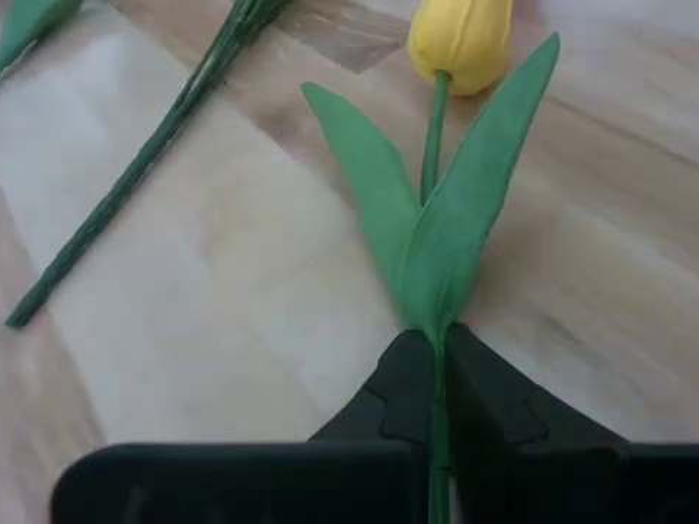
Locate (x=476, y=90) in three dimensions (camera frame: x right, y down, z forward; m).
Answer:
(0.038, -0.051, 0.138)

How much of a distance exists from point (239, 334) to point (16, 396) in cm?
5.7

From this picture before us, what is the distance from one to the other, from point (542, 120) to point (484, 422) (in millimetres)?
93

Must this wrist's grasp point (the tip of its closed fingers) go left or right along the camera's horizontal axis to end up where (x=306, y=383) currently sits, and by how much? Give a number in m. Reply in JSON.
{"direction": "left", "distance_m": 0.029}

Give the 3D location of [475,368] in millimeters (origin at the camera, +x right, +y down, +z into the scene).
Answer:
(22, 19, 80)

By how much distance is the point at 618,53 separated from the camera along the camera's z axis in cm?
13.4

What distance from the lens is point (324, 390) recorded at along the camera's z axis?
0.101 meters

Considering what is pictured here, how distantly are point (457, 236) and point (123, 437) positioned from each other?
8.6cm

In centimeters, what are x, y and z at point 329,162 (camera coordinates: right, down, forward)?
(-0.5, -2.9, 13.7)

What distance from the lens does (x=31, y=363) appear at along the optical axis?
12.4 cm

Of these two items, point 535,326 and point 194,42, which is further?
point 194,42

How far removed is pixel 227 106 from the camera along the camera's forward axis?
0.162m

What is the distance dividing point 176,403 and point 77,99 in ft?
0.446

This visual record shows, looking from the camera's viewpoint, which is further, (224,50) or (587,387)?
(224,50)

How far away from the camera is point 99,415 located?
0.111 metres

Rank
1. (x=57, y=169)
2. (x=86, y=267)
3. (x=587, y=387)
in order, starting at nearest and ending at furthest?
(x=587, y=387) < (x=86, y=267) < (x=57, y=169)

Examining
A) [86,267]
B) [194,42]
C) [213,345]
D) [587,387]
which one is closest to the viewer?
[587,387]

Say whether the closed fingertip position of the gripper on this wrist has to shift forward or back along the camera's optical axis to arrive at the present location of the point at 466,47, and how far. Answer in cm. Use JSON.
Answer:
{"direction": "forward", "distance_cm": 2.1}

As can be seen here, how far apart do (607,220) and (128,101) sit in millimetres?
164

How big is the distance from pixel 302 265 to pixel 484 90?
7.8 centimetres

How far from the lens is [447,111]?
0.461 ft

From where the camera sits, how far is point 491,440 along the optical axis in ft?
0.211

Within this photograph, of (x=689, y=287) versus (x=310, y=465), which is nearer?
(x=310, y=465)

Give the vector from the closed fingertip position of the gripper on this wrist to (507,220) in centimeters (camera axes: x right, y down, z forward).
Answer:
(1.9, -2.9, 0.5)

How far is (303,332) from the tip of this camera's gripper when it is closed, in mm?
30

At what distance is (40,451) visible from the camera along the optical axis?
11.0cm

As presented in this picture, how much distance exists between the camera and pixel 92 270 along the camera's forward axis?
136 millimetres
